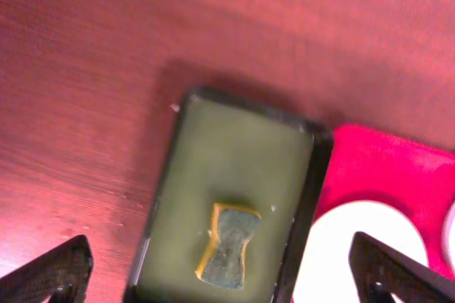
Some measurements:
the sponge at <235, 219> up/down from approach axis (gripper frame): down 13.9 centimetres
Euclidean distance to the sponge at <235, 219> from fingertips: 22.9 centimetres
